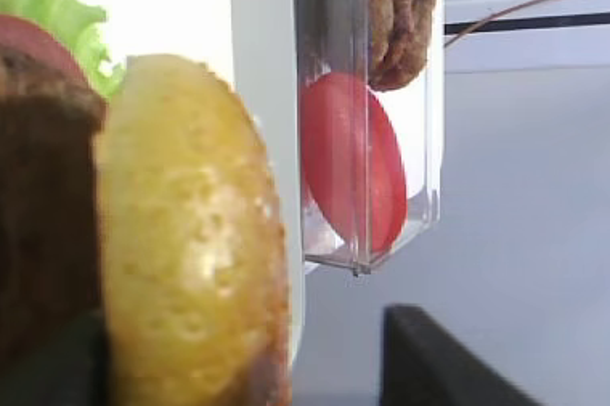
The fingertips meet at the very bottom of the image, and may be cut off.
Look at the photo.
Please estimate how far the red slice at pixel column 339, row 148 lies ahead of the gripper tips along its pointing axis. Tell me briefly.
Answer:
20.1 cm more.
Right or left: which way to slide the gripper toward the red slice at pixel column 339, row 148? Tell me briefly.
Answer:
That's right.
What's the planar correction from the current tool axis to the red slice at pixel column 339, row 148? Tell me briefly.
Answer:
The gripper should go 4.0 cm right and 2.2 cm down.
